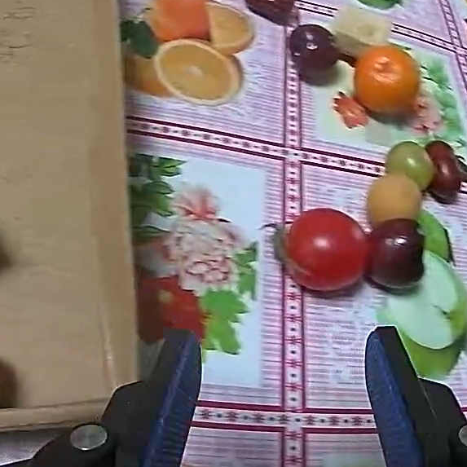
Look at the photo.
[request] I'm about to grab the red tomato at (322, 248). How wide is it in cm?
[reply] About 3.3 cm.
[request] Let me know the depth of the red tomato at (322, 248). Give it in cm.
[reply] The camera is 18.6 cm from the red tomato at (322, 248).
